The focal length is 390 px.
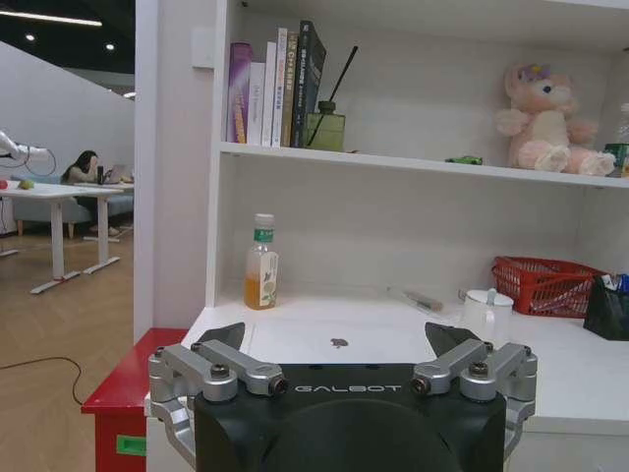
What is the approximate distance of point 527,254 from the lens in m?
1.09

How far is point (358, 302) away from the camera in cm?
95.3

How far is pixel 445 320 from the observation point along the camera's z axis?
2.863 ft

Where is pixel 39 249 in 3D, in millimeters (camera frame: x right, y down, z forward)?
(-2855, 81, 3983)

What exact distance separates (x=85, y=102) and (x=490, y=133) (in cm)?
467.0

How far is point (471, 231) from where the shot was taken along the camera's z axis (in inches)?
42.24

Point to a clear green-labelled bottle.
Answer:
(260, 278)

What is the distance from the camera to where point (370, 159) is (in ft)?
2.58

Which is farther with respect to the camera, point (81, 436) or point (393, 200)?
point (81, 436)

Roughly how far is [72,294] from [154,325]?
2243 mm

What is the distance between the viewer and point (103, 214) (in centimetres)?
357.5

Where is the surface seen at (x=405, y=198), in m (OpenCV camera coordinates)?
(0.242, -0.117, 1.046)

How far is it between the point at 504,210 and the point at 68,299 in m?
2.88

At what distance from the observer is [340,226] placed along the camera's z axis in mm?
1051

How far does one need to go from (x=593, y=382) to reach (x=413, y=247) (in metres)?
0.52

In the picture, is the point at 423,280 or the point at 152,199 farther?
the point at 423,280

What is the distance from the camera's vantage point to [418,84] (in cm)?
99.7

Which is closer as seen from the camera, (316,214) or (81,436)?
(316,214)
